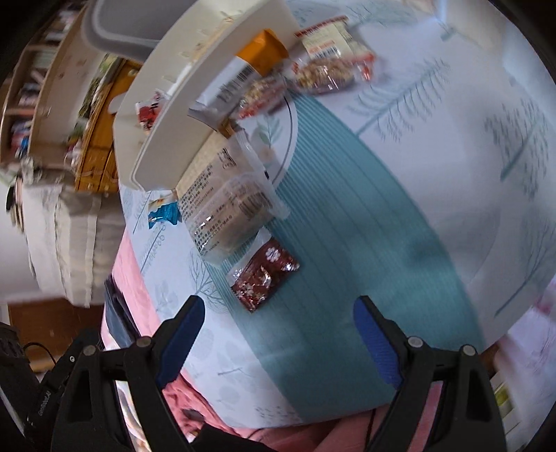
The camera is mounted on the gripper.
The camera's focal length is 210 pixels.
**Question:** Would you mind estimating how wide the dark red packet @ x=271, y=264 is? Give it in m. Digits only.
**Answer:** 0.043

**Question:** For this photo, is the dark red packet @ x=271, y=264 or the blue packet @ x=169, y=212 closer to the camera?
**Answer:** dark red packet

